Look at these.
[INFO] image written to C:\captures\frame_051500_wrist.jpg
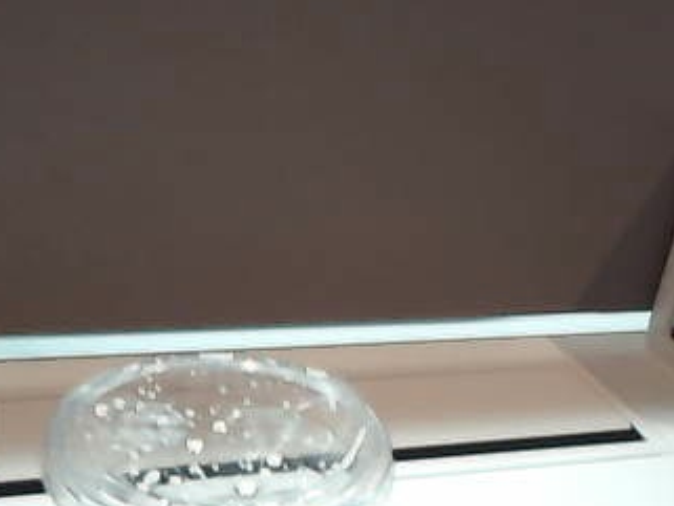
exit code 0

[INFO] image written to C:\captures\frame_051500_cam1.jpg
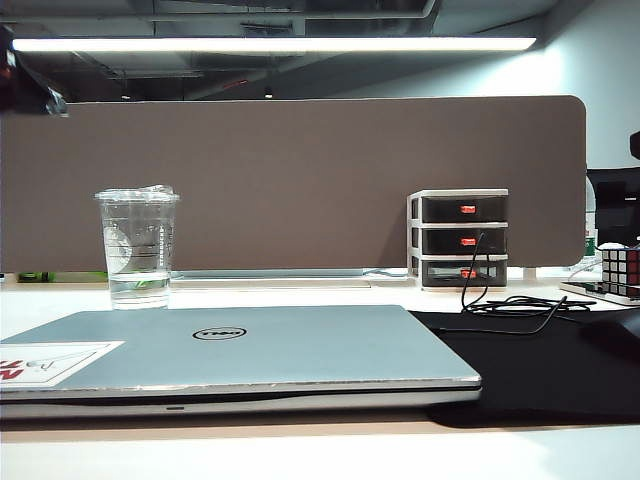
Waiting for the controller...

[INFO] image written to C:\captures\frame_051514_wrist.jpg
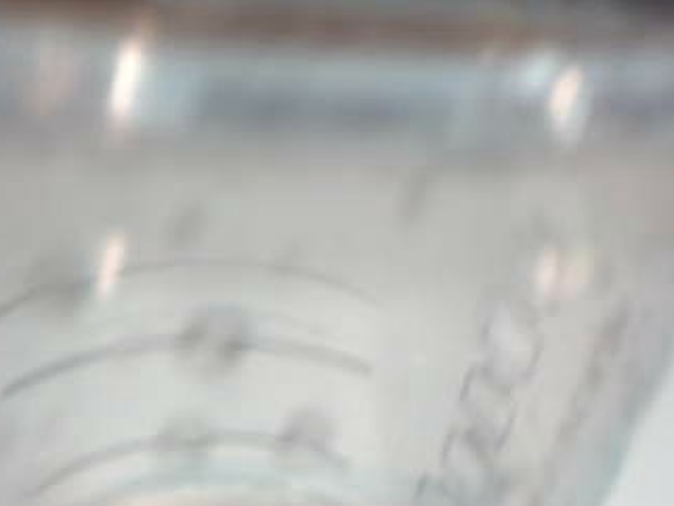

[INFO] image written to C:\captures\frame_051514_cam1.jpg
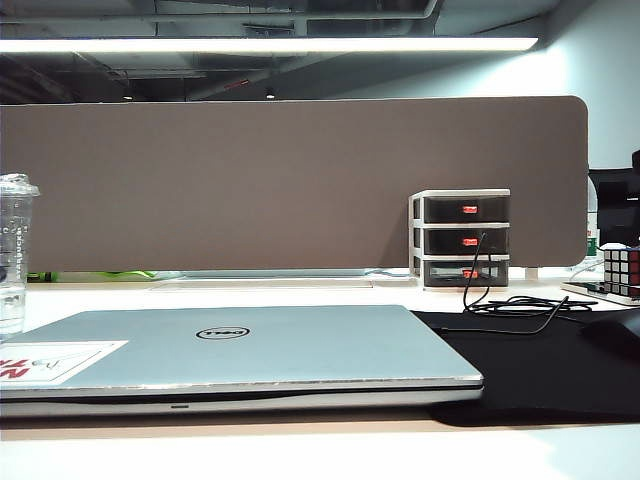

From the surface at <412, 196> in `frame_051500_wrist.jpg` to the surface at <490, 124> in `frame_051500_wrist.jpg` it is 6 cm.
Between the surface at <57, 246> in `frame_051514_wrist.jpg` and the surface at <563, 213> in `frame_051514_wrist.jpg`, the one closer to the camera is the surface at <57, 246> in `frame_051514_wrist.jpg`.
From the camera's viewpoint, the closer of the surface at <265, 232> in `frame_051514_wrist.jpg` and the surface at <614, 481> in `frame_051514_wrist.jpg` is the surface at <614, 481> in `frame_051514_wrist.jpg`.
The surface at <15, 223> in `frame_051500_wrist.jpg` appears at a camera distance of 54 cm.
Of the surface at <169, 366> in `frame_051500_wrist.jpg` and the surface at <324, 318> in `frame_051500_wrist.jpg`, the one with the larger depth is the surface at <324, 318> in `frame_051500_wrist.jpg`.
